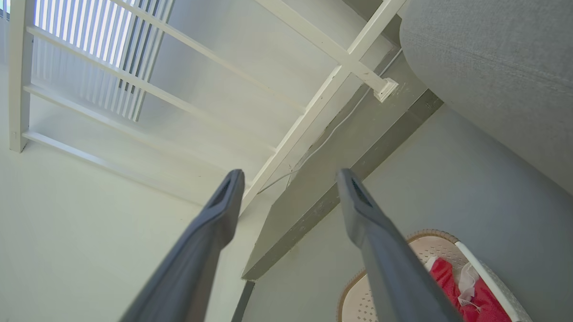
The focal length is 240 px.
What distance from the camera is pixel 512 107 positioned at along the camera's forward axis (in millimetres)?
225

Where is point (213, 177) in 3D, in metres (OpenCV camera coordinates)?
(-0.341, 0.079, 1.081)

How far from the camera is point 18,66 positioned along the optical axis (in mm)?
668

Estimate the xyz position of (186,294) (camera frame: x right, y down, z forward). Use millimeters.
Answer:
(-26, 35, 60)

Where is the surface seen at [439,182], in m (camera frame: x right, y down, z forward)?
(0.366, 0.051, 0.565)

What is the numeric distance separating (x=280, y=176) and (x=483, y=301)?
34.81 inches

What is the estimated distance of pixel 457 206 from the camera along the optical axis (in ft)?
1.67

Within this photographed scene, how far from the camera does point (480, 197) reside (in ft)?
1.56

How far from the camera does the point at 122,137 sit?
93.3cm

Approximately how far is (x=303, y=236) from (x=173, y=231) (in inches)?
21.81

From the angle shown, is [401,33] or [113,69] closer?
[401,33]

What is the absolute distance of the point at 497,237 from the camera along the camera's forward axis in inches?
16.65

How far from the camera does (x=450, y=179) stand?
54.6 cm

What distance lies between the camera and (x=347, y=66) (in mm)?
708

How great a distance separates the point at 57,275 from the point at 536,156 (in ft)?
4.33

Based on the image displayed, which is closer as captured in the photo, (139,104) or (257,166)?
(139,104)

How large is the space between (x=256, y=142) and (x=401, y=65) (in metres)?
0.55

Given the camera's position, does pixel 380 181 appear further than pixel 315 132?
No

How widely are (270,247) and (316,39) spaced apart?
0.80 m

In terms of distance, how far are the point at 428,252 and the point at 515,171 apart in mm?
232

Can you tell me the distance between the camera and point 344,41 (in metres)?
0.90

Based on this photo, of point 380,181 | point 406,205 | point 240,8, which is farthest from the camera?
point 240,8

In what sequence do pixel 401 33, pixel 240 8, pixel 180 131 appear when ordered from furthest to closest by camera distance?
1. pixel 180 131
2. pixel 240 8
3. pixel 401 33
